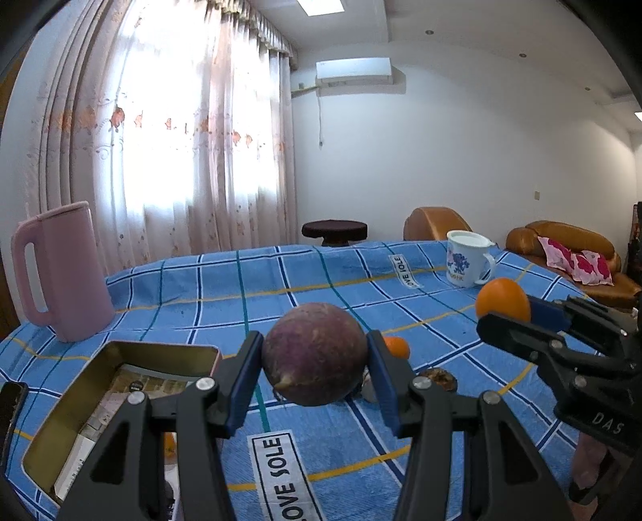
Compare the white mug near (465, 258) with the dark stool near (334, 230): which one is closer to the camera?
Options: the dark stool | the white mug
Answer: the white mug
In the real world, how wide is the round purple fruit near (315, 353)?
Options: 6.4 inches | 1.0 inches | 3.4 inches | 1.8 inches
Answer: 1.8 inches
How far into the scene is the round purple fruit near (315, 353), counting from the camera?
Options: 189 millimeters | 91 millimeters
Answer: 91 millimeters
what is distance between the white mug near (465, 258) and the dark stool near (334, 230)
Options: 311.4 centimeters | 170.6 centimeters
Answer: 170.6 centimeters
